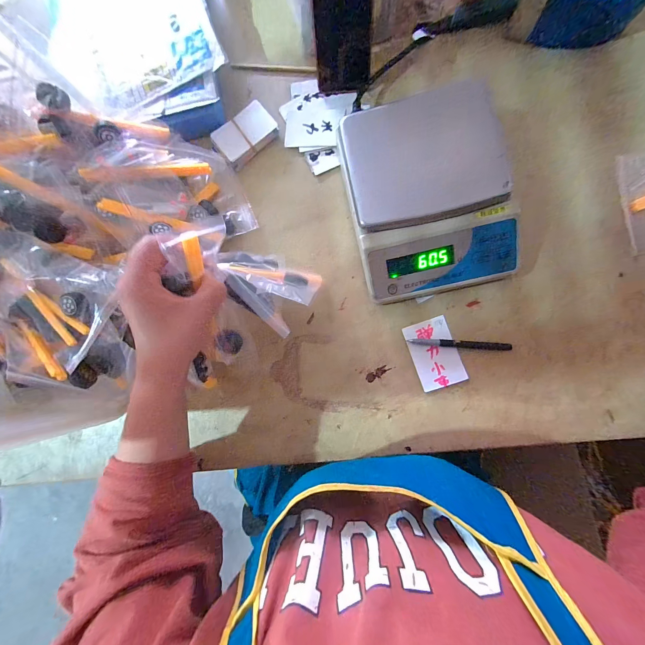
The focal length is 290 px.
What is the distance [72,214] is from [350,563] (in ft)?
1.660

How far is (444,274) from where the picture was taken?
0.370 metres

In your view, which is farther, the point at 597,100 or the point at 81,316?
the point at 597,100

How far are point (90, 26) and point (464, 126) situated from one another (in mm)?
606

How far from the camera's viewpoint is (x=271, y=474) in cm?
51.0

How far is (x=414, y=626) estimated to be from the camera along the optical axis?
0.161 metres

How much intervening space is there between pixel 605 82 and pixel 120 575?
2.601ft

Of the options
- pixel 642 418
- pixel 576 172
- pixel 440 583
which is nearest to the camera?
pixel 440 583

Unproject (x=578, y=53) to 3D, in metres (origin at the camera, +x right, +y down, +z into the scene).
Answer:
(0.366, -0.385, 0.409)

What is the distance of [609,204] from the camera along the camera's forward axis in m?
0.376

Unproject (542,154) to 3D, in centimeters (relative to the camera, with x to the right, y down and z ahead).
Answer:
(30.8, -23.5, 40.0)

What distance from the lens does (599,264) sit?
1.230 feet

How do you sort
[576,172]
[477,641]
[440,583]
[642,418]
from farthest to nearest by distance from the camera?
[576,172] → [642,418] → [440,583] → [477,641]

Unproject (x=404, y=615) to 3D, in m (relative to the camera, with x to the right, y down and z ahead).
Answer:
(0.048, 0.171, 0.167)

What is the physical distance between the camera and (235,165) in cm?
43.9

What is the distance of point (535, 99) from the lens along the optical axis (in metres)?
0.414

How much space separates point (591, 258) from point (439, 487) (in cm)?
35.4

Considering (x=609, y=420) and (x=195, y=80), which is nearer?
(x=609, y=420)

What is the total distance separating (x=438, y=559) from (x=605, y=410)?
0.317 meters

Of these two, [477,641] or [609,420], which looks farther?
[609,420]

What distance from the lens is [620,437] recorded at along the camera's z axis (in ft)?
1.155

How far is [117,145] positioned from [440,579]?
565mm

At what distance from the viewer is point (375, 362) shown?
39.7 centimetres
